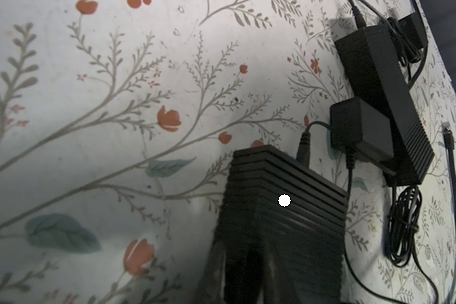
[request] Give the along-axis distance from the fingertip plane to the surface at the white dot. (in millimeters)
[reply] 21 millimeters.
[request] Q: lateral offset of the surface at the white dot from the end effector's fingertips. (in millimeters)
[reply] Right 19 millimeters.
